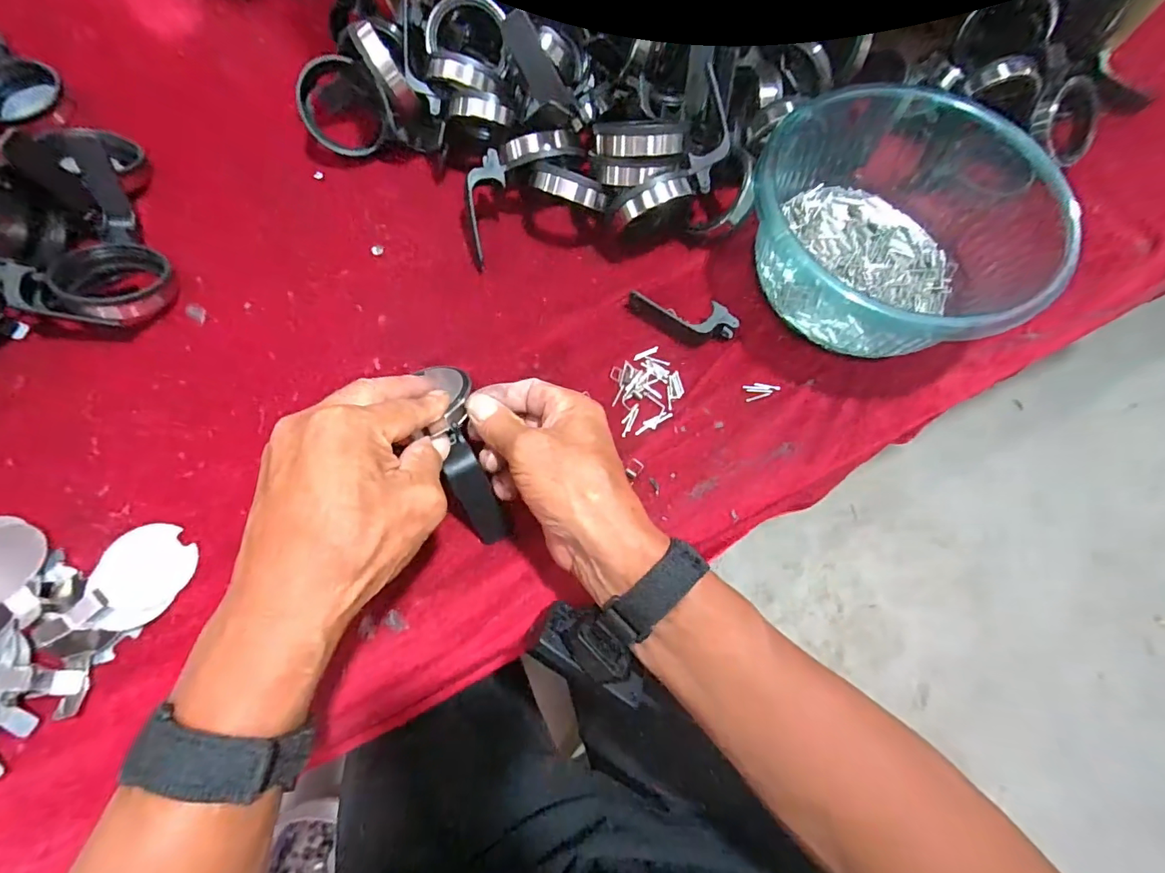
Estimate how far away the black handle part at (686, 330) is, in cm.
39.2
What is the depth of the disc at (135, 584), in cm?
33.2
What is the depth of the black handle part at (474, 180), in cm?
40.1
